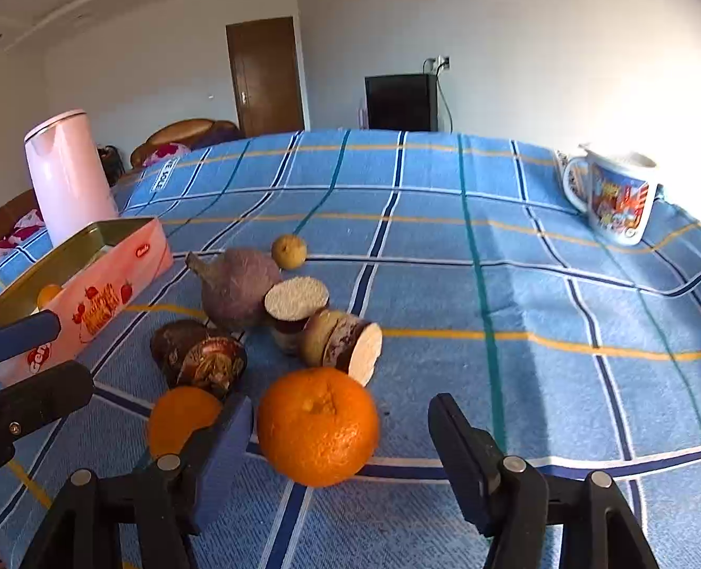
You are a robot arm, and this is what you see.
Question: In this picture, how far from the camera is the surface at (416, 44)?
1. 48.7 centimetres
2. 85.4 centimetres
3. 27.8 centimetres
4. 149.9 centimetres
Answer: 4

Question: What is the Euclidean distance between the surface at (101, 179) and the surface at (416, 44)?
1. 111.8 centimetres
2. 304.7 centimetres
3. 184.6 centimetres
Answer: 3

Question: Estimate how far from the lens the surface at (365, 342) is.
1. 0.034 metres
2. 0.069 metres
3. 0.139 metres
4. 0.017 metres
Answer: 3

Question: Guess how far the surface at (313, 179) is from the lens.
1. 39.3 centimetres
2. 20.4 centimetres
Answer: 1

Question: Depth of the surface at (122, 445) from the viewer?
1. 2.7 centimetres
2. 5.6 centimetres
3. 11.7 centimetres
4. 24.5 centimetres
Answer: 3

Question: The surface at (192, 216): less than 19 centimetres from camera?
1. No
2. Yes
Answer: 1

